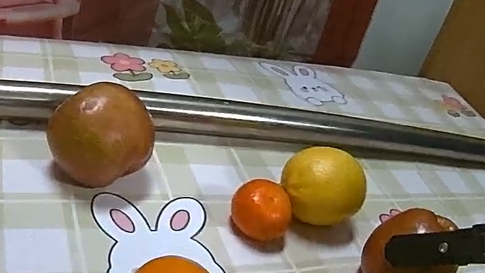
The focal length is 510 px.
Question: From this photo, how wide is the brown fruit at <102, 131>? Use m.
Answer: approx. 0.063 metres

Question: Please tell me the depth of the yellow lemon at <322, 183> as seen from the camera. Use m.
Answer: approx. 0.320 metres

